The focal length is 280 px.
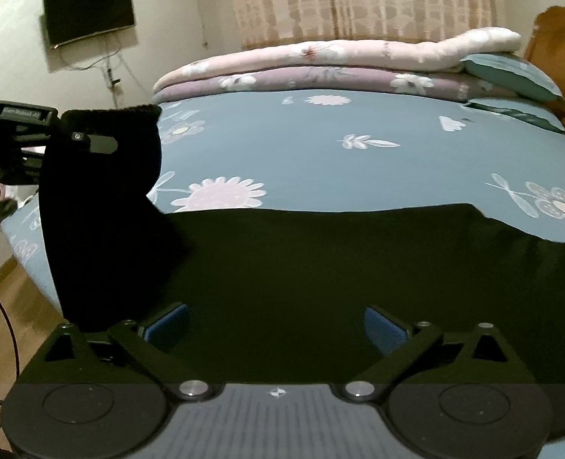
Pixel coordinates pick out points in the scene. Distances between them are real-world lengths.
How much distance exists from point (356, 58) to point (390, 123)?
529mm

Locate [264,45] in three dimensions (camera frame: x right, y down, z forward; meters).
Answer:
(-0.165, -1.800, 2.328)

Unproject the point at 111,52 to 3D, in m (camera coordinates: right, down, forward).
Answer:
(-1.234, -1.316, 1.474)

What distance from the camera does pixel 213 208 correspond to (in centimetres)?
39.7

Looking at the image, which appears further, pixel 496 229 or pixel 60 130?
pixel 496 229

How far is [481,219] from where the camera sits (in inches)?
10.66

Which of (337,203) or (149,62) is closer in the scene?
(337,203)

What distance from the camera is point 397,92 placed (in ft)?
2.96

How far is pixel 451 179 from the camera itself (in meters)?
0.38

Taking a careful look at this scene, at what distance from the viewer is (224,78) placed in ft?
3.97

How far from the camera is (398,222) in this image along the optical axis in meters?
0.29

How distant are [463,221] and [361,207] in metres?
0.13

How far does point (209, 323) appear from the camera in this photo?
23.1 cm

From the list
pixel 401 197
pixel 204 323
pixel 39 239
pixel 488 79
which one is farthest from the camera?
pixel 488 79

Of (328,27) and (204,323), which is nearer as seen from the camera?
(204,323)

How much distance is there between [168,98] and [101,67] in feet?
2.53

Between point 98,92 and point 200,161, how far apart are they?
1690 millimetres

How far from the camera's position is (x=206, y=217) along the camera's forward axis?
0.35m

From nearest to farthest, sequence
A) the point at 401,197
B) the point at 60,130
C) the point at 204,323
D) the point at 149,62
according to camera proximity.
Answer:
the point at 60,130
the point at 204,323
the point at 401,197
the point at 149,62

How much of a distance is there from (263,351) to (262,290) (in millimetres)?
61

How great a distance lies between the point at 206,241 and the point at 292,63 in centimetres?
105.2

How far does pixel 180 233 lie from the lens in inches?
13.08

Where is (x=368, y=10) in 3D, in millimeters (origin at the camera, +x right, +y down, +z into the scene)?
(706, -1817, 1723)
